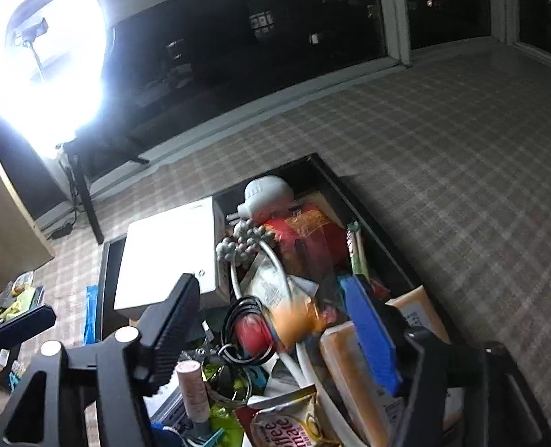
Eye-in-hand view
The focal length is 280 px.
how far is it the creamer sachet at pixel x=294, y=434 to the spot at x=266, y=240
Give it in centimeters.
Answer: approx. 16.6 centimetres
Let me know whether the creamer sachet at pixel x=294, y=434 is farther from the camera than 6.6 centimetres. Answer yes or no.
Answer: yes
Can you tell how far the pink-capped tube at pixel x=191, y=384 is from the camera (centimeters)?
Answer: approx. 18.4 centimetres
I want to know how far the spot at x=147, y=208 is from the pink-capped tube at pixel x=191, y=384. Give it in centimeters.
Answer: approx. 34.6 centimetres
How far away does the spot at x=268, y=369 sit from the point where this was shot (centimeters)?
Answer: approx. 20.4 centimetres
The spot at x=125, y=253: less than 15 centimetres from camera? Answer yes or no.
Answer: no
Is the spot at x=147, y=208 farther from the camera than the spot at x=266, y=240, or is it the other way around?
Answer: the spot at x=147, y=208
